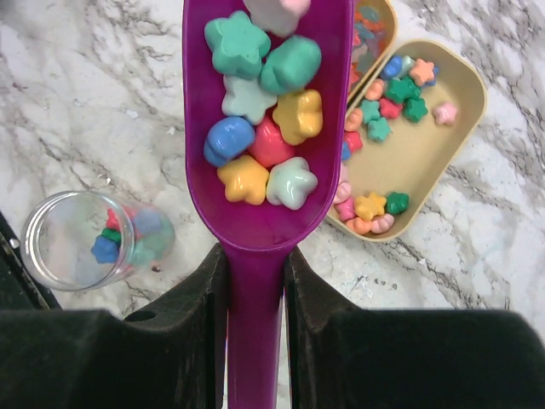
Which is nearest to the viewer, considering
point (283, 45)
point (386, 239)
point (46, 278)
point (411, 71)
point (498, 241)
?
point (283, 45)

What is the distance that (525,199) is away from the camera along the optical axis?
13.39 inches

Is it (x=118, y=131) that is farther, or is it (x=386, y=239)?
(x=118, y=131)

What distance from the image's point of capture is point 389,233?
29.6 cm

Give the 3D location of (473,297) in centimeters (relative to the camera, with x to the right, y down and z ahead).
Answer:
(19.8, 9.1, 33.0)

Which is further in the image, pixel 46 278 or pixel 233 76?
pixel 46 278

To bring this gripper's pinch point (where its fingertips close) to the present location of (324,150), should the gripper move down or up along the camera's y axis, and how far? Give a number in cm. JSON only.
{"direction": "up", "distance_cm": 4.1}

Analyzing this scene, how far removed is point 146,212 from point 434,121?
28.6 centimetres

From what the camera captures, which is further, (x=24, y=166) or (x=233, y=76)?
(x=24, y=166)

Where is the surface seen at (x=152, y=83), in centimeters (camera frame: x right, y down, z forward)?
(-12.1, -12.2, 32.9)

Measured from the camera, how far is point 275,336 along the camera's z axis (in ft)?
0.438

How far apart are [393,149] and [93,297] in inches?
12.67

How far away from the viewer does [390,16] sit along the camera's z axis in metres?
0.303

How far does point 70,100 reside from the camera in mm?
323

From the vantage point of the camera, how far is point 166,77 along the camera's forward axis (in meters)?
0.330

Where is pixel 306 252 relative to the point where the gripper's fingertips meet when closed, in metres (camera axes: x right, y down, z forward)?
(0.036, 0.025, 0.176)

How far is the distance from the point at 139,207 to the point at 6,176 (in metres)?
0.159

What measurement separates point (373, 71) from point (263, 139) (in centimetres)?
21.1

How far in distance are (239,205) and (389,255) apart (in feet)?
0.755

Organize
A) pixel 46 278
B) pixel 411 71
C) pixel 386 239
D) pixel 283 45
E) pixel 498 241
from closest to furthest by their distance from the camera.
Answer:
pixel 283 45, pixel 46 278, pixel 386 239, pixel 411 71, pixel 498 241

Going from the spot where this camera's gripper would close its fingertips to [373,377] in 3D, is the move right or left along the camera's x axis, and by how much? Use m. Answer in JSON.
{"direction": "right", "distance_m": 0.017}

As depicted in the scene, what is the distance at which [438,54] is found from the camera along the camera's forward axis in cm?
30.7

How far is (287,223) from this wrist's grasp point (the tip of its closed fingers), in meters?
0.022

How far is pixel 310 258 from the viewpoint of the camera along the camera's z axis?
1.064 feet

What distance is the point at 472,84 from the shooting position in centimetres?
30.7

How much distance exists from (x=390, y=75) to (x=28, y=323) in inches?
13.09

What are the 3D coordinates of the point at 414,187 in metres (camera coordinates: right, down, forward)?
(0.134, -0.019, 0.322)
